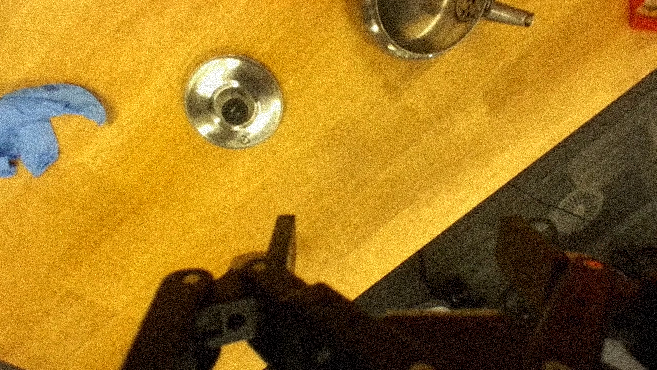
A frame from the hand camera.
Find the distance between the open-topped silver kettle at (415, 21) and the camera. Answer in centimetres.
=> 36.8cm
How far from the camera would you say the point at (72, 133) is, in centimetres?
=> 36.9cm
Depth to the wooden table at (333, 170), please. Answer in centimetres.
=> 43.8cm
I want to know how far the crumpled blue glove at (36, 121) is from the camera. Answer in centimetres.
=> 35.7cm
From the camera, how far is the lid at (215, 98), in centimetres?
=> 36.1cm
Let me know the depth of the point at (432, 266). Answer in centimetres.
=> 153.3cm
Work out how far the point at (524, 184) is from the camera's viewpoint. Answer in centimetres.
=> 141.7cm
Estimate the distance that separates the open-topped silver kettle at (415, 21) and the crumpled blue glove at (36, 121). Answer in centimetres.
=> 37.5cm
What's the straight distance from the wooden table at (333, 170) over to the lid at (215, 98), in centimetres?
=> 15.2cm
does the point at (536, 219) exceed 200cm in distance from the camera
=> no
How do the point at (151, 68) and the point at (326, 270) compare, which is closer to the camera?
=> the point at (151, 68)
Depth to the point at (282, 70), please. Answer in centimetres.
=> 37.6cm
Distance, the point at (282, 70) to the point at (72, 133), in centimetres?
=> 21.4cm
